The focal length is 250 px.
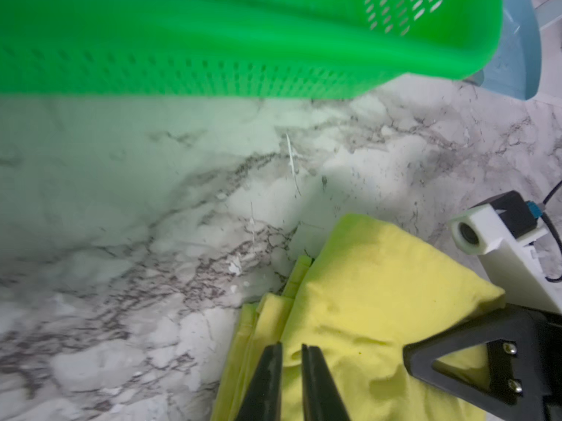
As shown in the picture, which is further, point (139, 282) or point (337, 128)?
point (337, 128)

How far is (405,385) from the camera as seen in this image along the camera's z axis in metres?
0.151

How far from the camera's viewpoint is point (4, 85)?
0.115 metres

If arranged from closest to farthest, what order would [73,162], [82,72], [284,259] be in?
[82,72], [73,162], [284,259]

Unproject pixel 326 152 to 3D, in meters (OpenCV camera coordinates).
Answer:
(0.039, -0.045, 0.207)

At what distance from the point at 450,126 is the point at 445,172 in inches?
2.20

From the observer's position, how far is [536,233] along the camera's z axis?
0.578ft

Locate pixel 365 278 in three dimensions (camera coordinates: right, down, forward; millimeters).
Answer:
(49, 37, 140)

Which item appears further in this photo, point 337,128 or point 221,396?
point 337,128

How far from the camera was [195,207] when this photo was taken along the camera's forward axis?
0.160 m

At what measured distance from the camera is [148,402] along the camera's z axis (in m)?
0.139

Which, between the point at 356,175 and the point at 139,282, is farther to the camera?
the point at 356,175

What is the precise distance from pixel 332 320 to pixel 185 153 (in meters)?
0.132

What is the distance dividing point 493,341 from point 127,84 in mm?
260

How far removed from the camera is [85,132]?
141 mm

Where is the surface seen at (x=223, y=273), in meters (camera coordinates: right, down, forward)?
(-0.037, 0.039, 0.163)

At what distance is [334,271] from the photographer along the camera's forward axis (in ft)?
0.465

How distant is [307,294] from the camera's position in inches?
5.51

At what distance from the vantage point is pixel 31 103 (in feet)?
0.438

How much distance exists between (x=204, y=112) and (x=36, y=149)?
0.089 m

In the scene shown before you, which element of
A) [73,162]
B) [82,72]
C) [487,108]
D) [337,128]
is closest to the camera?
[82,72]

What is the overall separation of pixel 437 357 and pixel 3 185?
0.832ft

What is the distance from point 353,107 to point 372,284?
0.505ft
